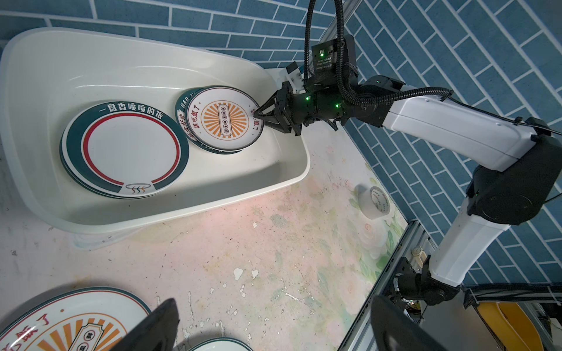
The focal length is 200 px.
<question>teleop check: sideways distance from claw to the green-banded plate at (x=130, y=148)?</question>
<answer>left 251 mm</answer>
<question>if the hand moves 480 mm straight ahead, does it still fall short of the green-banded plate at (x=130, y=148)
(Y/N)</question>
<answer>N</answer>
